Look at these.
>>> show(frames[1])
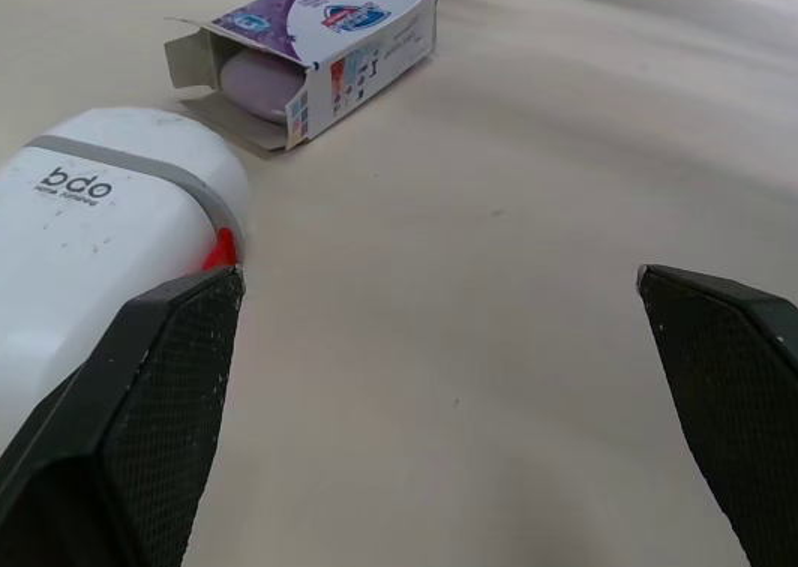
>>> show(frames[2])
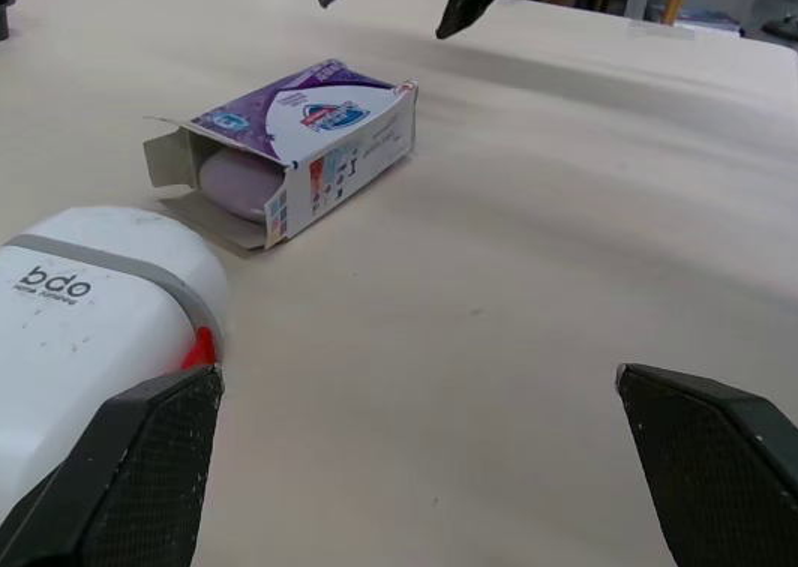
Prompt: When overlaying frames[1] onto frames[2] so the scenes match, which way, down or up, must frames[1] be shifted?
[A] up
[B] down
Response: [B]

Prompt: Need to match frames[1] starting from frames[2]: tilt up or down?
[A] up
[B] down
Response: [B]

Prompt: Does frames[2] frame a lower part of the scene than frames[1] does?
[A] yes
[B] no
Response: [B]

